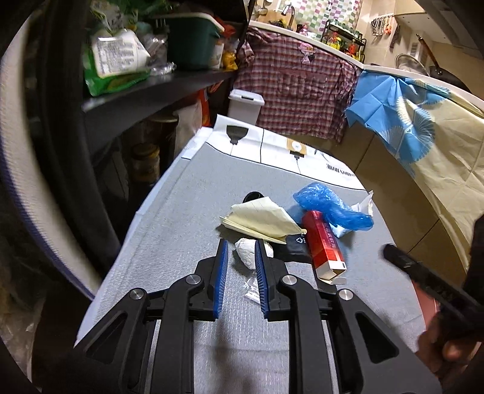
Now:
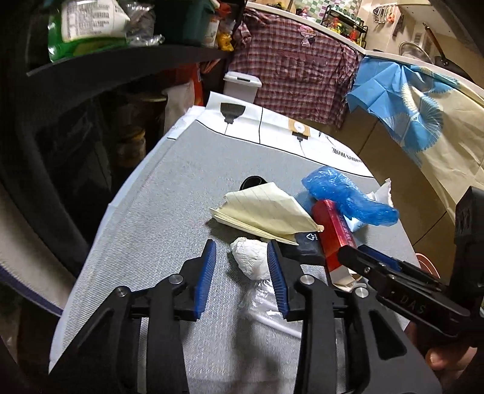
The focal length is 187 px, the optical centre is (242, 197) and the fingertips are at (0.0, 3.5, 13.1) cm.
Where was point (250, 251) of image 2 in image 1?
[249, 247]
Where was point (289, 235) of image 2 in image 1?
[280, 237]
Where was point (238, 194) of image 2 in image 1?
[241, 206]
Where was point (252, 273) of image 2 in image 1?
[250, 263]
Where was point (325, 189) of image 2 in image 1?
[311, 202]
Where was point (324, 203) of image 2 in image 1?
[311, 213]
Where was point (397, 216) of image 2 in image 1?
[373, 222]
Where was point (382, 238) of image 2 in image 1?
[367, 241]
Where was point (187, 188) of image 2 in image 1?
[200, 201]
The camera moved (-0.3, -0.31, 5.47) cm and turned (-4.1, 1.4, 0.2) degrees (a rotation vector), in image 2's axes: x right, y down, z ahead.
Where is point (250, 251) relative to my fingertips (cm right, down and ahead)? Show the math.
In image 1: (249, 247)
Lens distortion: small
Without the rotation = (249, 247) rotated by (4.1, -1.4, -0.2) degrees = (244, 233)
Shift in y = 233 - 251 = -18 px
Pixels from centre = 233 - 197 = 36 px
Depth = (focal length * move down - pixels from centre * move ahead) / shift = (187 * (-0.31) - 36 * 5.47) / (-18) = (-57.97 - 196.92) / (-18) = -254.89 / (-18) = 14.2 cm
Right of the camera = (x - centre x) * depth / focal length = (250 - 242) * 14.2 / 187 = 0.6 cm
Down from the camera = (y - centre y) * depth / focal length = (251 - 197) * 14.2 / 187 = 4.1 cm
From the fingertips = (right, down, depth) - fingertips = (0.6, 4.1, 14.2) - (0.0, 3.5, 13.1) = (0.6, 0.6, 1.1) cm
Is that point where the fingertips would close? maybe
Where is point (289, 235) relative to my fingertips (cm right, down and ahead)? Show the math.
In image 1: (280, 237)
Lens distortion: small
Without the rotation = (280, 237) rotated by (4.1, -1.4, -0.2) degrees = (275, 223)
Shift in x = 275 - 289 = -14 px
Pixels from centre = 275 - 242 = 33 px
Depth = (focal length * move right - pixels from centre * move ahead) / shift = (187 * (-0.3) - 33 * 5.47) / (-14) = (-56.1 - 180.51) / (-14) = -236.61 / (-14) = 16.9 cm
Right of the camera ≈ 4.4 cm
Down from the camera ≈ 3.5 cm
From the fingertips = (right, down, depth) - fingertips = (4.4, 3.5, 16.9) - (0.0, 3.5, 13.1) = (4.4, 0.0, 3.8) cm
Is that point where the fingertips would close? no
